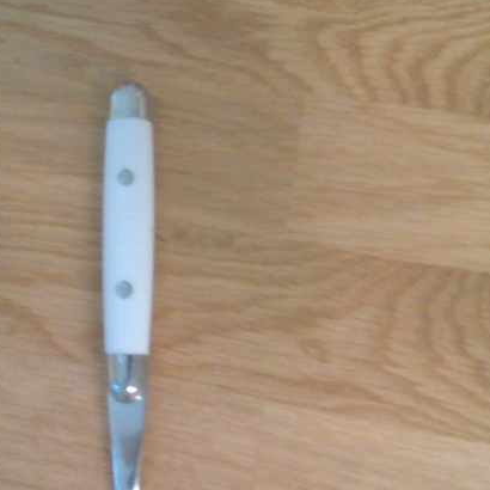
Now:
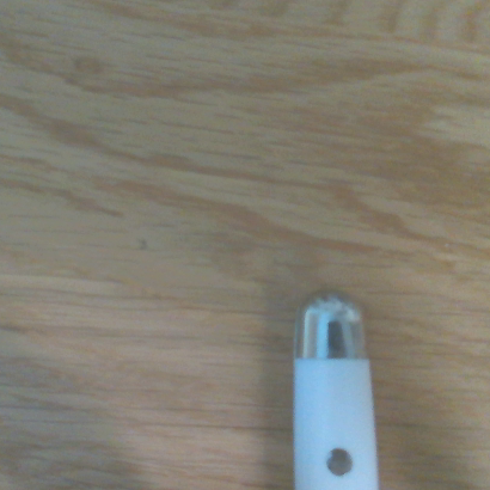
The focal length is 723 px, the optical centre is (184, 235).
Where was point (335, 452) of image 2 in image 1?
[123, 171]
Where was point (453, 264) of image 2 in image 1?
[214, 74]
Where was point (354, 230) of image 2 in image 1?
[153, 53]
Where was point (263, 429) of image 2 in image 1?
[90, 174]
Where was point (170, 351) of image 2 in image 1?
[33, 127]
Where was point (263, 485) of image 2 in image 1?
[90, 208]
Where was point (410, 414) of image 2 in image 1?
[182, 164]
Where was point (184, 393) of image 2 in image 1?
[41, 152]
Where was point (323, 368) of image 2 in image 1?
[120, 123]
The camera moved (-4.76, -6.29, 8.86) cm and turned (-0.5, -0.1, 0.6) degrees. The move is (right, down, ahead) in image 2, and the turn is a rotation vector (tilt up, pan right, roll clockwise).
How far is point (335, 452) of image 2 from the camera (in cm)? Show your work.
Match in image 1: (123, 171)
Lens distortion: small
Corrected for the turn = (123, 171) rotated by (0.5, 0.1, -0.6) degrees = (124, 165)
Parallax in y = 165 − 452 = -287 px
Pixels from centre = 165 − 235 = -70 px
Depth = (focal length × move down − pixels from centre × move ahead) ÷ parallax = (723 × (-6.29) − (-70) × 8.86) ÷ (-287) = (-4547.67 − (-620.2)) ÷ (-287) = -3927.47 ÷ (-287) = 13.7 cm
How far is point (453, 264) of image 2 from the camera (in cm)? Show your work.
Match in image 1: (214, 74)
Lens distortion: small
Corrected for the turn = (214, 74) rotated by (0.5, 0.1, -0.6) degrees = (214, 67)
Parallax in x = 214 − 453 = -239 px
Pixels from centre = 214 − 184 = 30 px
Depth = (focal length × move right − pixels from centre × move ahead) ÷ parallax = (723 × (-4.76) − 30 × 8.86) ÷ (-239) = (-3441.48 − 265.8) ÷ (-239) = -3707.28 ÷ (-239) = 15.5 cm
